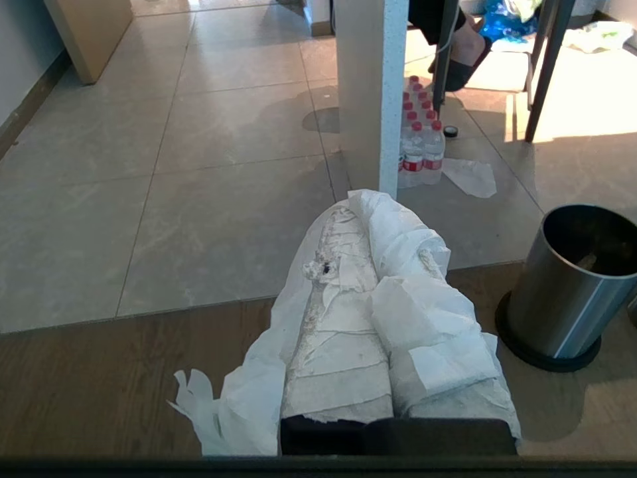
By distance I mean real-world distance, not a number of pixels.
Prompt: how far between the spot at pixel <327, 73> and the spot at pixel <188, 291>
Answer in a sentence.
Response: The spot at pixel <327, 73> and the spot at pixel <188, 291> are 133.2cm apart.

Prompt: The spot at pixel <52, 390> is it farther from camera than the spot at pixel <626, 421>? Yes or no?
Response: yes

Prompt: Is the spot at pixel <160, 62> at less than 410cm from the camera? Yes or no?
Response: yes

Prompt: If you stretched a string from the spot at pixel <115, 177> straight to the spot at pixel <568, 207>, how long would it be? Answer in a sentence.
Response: The real-world distance between the spot at pixel <115, 177> and the spot at pixel <568, 207> is approximately 139.2cm.

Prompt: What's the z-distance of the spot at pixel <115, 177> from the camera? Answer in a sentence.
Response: From the viewpoint of this photo, the spot at pixel <115, 177> is 151.6cm away.

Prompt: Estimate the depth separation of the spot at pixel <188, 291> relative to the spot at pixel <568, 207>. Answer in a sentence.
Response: Relative to the camera, the spot at pixel <188, 291> is deeper than the spot at pixel <568, 207> by 28.9cm.

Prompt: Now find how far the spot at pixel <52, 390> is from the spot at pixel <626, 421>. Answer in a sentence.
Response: The direct distance between the spot at pixel <626, 421> and the spot at pixel <52, 390> works out to 120.3cm.

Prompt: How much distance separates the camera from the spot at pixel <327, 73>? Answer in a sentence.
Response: Seen from the camera, the spot at pixel <327, 73> lies at a depth of 201.8cm.

